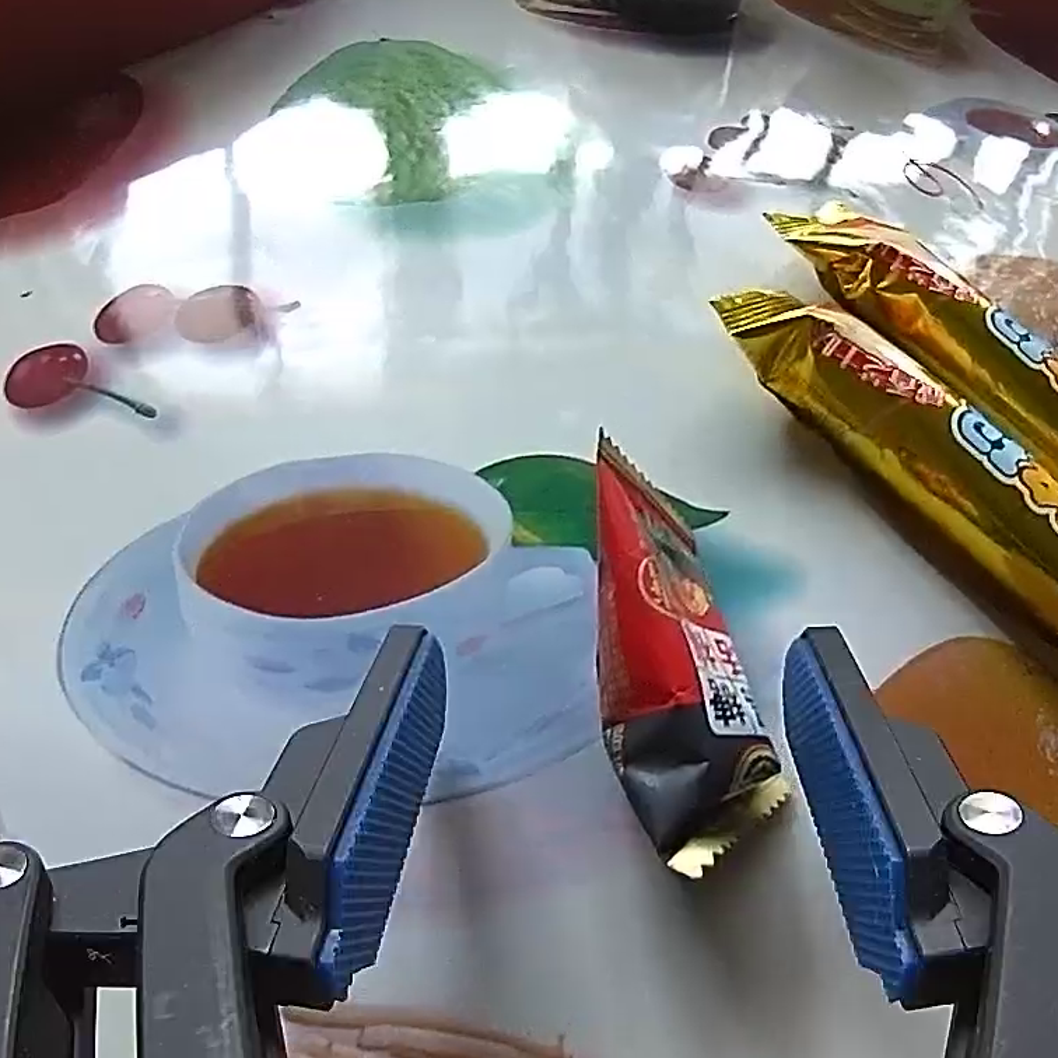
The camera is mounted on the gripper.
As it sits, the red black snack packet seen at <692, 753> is 3 centimeters tall.
